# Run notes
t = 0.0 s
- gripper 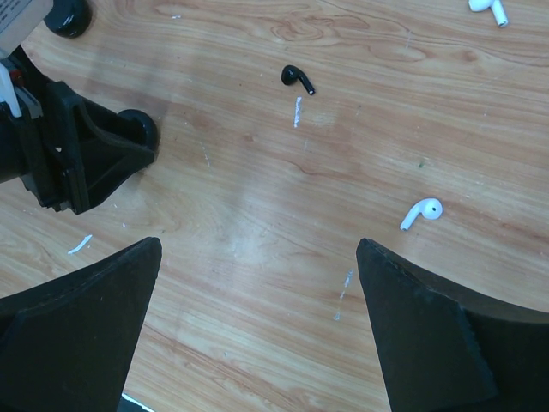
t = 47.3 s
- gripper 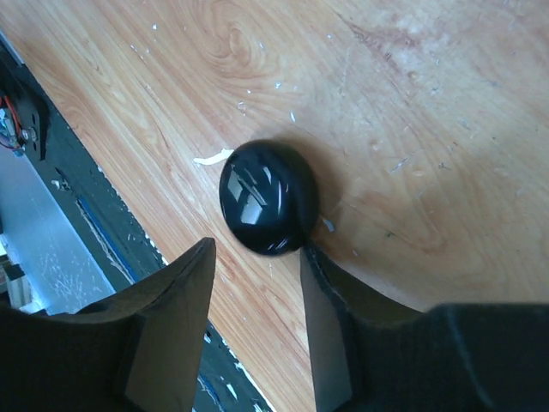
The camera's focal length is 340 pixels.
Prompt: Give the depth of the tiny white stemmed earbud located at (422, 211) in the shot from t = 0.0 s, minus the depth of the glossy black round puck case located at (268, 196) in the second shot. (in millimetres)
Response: 121

